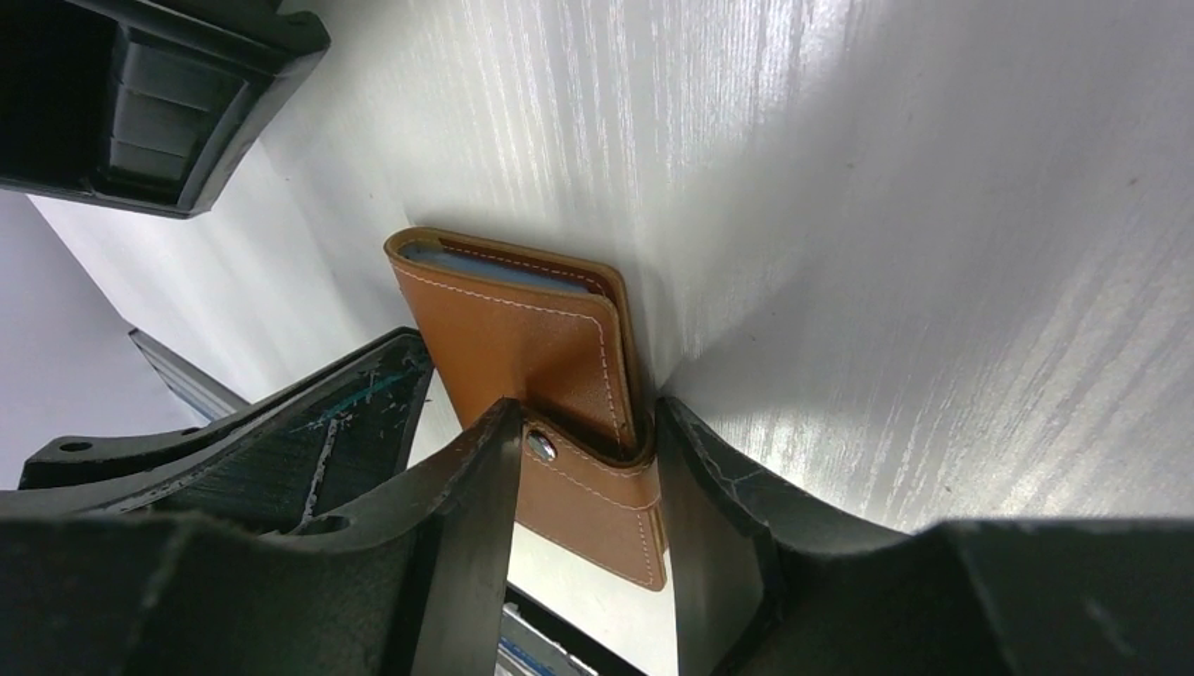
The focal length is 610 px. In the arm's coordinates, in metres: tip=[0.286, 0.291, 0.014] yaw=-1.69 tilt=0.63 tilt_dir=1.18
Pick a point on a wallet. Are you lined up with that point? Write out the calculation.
Wallet: at (520, 310)
Going straight down, the gripper lands at: (587, 408)
Error right in the picture ≈ -0.018 m
Error up in the picture ≈ 0.023 m
Picture right, in the arm's axes = (cos(yaw), sin(yaw)) = (cos(-1.69), sin(-1.69)) = (-0.119, -0.993)
Picture up, in the arm's axes = (-sin(yaw), cos(yaw)) = (0.993, -0.119)
Move = error right · picture right + error up · picture up = -0.018 · (-0.119, -0.993) + 0.023 · (0.993, -0.119) = (0.025, 0.015) m
Goal = tip + move = (0.286, 0.291) + (0.025, 0.015) = (0.311, 0.306) m
Length of the move = √(0.025² + 0.015²) = 0.029 m
Lined up (within 0.02 m)? 0.029 ≥ 0.02, so no
